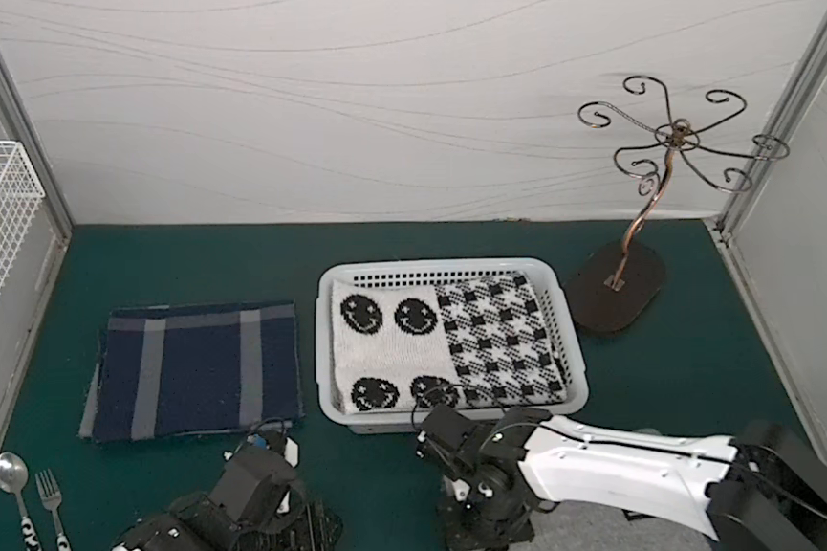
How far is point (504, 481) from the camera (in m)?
0.641
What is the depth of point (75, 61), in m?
1.008
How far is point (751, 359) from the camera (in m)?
1.061
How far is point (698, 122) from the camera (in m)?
0.893
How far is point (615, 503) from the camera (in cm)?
56.6
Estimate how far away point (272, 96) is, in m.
1.066
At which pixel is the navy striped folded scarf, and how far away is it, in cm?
(160, 370), 101.3 cm
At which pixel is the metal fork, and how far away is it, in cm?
(49, 492), 91.9 cm
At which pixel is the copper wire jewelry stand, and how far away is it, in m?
(615, 287), 1.124 m
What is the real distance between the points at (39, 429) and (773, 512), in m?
0.877
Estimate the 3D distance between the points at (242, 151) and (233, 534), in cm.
68.3
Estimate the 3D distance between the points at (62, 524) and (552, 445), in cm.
63.8
